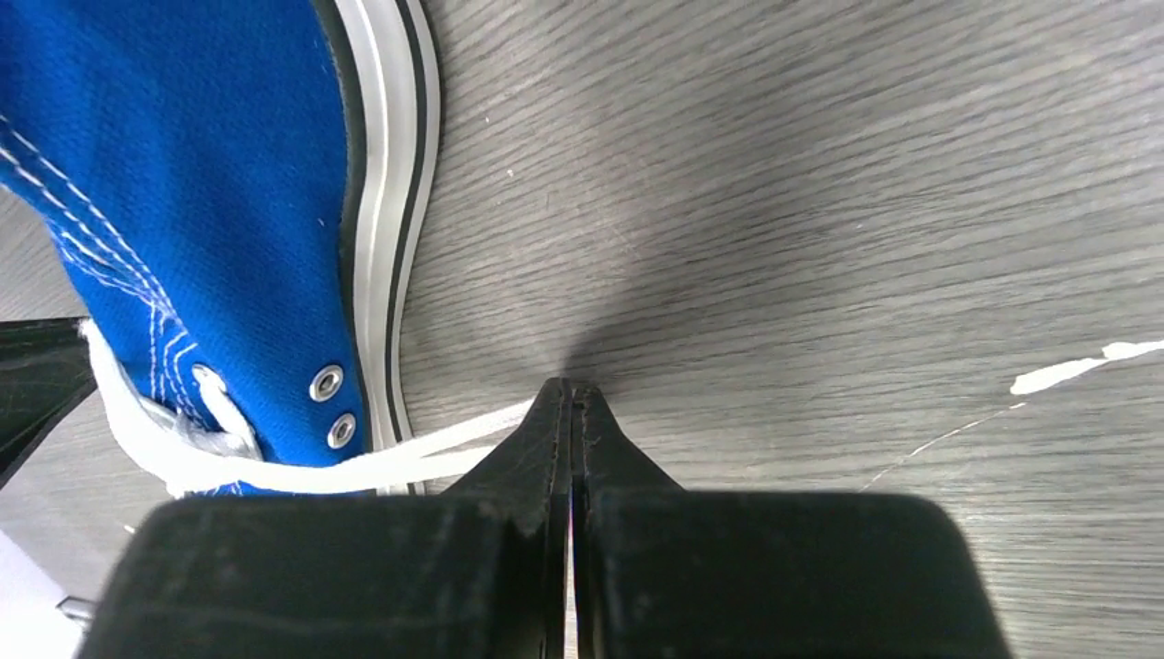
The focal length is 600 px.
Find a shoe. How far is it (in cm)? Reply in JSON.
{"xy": [220, 126], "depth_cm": 8.8}
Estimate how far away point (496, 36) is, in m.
0.115
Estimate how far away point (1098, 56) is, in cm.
8.2
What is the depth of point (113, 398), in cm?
16.0
